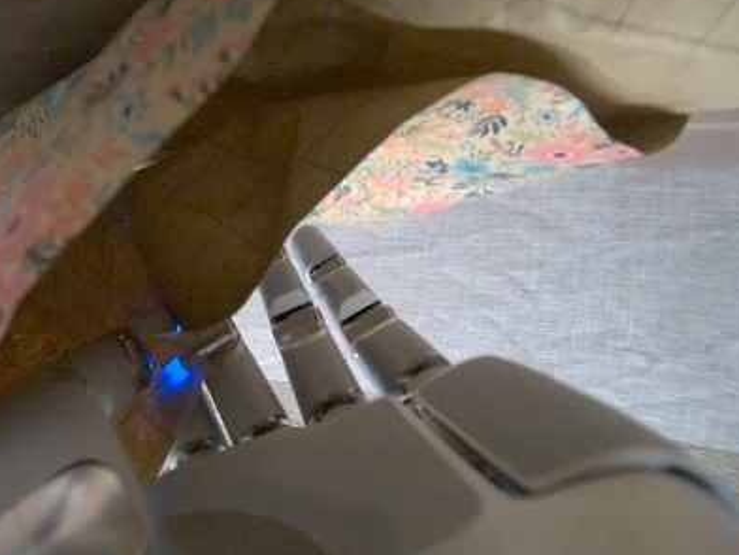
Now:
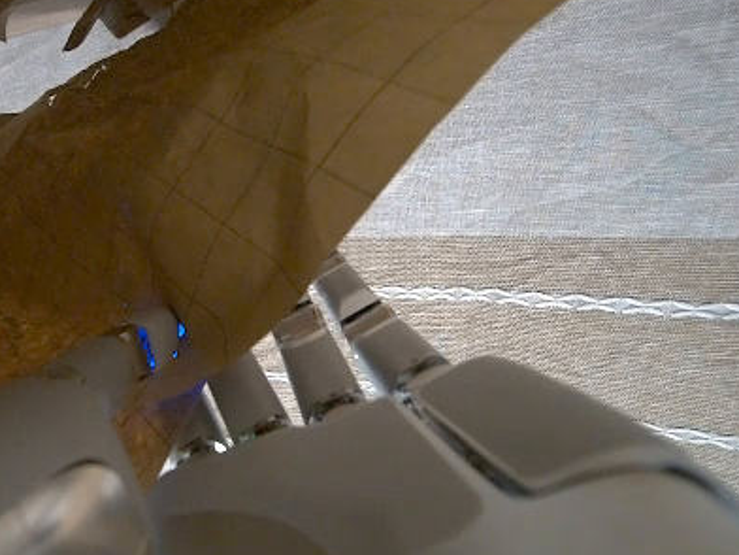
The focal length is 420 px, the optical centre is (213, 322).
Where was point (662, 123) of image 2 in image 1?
[504, 330]
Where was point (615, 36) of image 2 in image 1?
[469, 266]
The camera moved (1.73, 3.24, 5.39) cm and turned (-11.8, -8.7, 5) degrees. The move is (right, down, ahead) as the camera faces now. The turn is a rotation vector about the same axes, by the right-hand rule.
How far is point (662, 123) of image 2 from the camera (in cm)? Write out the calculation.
Same point in image 1: (504, 330)
Lens distortion: small, but non-square pixels can throw off triangulation
Depth ≈ 31.2 cm
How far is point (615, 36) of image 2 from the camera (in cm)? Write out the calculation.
Same point in image 1: (469, 266)
Lens distortion: small, but non-square pixels can throw off triangulation
Depth ≈ 30.8 cm
